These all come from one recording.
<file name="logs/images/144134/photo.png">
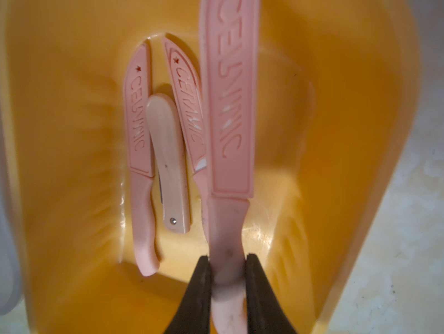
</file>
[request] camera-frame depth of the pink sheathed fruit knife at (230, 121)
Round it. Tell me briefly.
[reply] 7 centimetres, roughly.
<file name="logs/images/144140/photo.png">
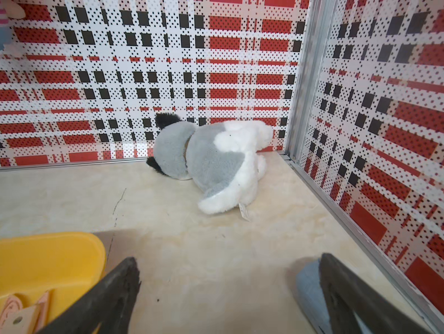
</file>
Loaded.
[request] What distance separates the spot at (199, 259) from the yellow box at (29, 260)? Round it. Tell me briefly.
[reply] About 19 centimetres, straight-line.
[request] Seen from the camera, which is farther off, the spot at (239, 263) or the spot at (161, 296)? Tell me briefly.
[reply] I think the spot at (239, 263).
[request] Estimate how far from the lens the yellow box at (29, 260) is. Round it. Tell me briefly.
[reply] Close to 21 centimetres.
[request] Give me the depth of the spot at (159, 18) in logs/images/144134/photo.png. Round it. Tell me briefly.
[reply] That's 12 centimetres.
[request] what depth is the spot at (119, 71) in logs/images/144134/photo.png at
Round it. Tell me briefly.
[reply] 14 centimetres or so.
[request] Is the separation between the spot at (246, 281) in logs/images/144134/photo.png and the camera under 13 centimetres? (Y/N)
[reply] Y
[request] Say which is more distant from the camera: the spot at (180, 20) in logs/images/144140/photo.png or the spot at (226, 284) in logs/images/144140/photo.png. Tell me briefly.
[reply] The spot at (180, 20) in logs/images/144140/photo.png.
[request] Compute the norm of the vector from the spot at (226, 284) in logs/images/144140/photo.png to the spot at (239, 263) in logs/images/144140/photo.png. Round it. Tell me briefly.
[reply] Close to 3 centimetres.
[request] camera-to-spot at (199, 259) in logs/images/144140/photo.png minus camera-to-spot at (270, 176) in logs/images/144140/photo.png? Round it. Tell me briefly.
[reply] Roughly -18 centimetres.
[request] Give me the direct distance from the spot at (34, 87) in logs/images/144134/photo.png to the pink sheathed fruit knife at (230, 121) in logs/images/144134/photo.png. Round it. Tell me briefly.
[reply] It's about 10 centimetres.
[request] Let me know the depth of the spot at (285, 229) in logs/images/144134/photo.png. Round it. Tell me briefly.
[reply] About 15 centimetres from the camera.
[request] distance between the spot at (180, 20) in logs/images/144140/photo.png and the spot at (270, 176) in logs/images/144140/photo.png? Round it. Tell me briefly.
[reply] approx 36 centimetres
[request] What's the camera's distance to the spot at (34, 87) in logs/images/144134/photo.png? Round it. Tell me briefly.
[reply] It's 10 centimetres away.
